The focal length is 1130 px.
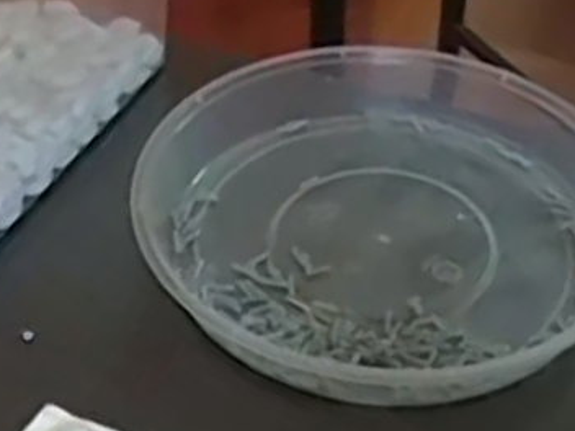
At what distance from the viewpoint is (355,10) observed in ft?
5.75

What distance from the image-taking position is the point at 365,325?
0.52 meters

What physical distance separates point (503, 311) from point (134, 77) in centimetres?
25.7

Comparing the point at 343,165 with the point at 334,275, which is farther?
the point at 343,165

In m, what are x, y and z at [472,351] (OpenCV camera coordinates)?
(0.082, 0.060, 0.500)

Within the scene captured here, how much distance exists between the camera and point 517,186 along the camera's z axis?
601 millimetres

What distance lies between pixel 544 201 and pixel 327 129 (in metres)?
0.13

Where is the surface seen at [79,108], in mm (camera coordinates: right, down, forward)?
(-111, -57, 606)

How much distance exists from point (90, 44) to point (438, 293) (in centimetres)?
25.5

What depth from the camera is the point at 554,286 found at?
0.55 meters

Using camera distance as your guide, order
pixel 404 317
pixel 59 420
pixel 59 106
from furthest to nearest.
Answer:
pixel 59 106, pixel 404 317, pixel 59 420

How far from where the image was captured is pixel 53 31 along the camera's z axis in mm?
655

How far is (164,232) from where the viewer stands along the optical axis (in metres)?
0.55

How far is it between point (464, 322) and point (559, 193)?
0.10 metres

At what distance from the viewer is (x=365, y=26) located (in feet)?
5.82

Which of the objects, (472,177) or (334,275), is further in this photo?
(472,177)

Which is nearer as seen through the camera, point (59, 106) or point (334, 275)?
point (334, 275)

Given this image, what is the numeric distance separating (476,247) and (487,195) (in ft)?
0.19

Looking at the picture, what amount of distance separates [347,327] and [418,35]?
4.352 ft

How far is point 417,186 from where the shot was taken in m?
0.59

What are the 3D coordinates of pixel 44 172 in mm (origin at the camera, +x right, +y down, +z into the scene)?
(-124, -22, 583)

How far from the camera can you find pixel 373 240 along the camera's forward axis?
0.56 meters

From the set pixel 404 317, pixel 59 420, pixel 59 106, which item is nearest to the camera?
pixel 59 420
